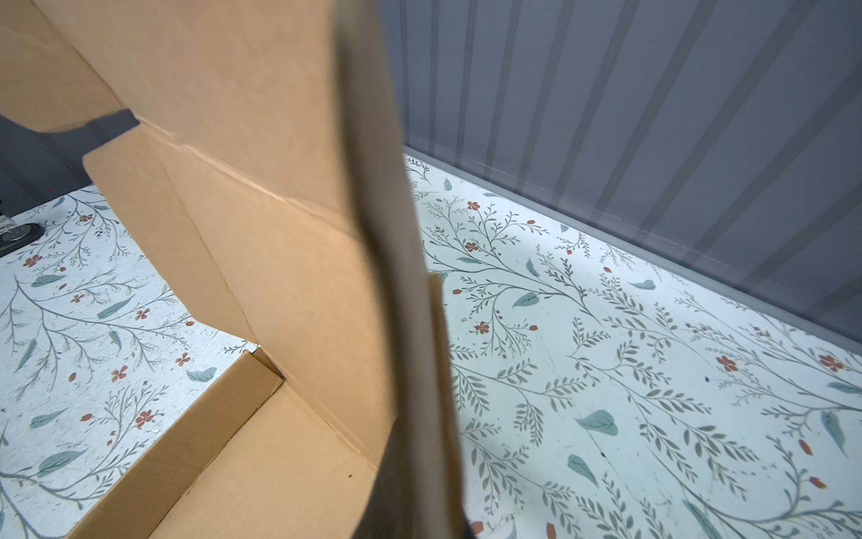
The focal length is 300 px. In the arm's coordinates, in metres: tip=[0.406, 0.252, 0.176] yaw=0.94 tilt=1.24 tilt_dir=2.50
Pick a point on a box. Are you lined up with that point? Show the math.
Box: pixel (306, 205)
Spot straight below the gripper: (410, 513)
Offset right in the picture ~ -0.025 m
Offset up in the picture ~ 0.029 m
Picture right, in the arm's axes = (cos(yaw), sin(yaw)) = (cos(0.94), sin(0.94)) = (0.590, 0.808)
Picture up, in the arm's axes = (-sin(yaw), cos(yaw)) = (-0.808, 0.590)
Move = offset right * picture right + offset up * picture up = -0.025 * (0.590, 0.808) + 0.029 * (-0.808, 0.590) = (-0.038, -0.003) m
Target = tip + move = (0.406, 0.252) + (-0.038, -0.003) = (0.368, 0.249) m
Distance to move = sqrt((-0.038)**2 + (-0.003)**2) = 0.038 m
Lined up (within 0.02 m)? 0.038 >= 0.02, so no
